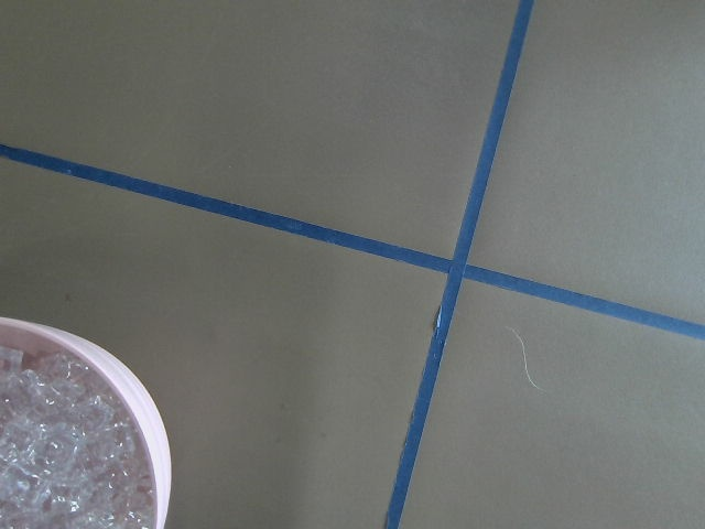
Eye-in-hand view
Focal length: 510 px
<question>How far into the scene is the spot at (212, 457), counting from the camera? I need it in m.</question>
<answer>0.365</answer>
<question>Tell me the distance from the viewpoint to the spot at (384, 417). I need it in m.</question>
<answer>0.365</answer>
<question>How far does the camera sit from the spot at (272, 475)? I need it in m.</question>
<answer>0.364</answer>
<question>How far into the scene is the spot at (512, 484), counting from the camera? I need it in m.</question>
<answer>0.363</answer>
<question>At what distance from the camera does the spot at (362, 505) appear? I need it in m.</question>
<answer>0.363</answer>
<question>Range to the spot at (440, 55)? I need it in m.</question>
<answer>0.368</answer>
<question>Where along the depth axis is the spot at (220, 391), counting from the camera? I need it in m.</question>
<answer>0.366</answer>
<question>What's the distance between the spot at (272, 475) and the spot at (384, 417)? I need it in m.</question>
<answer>0.091</answer>
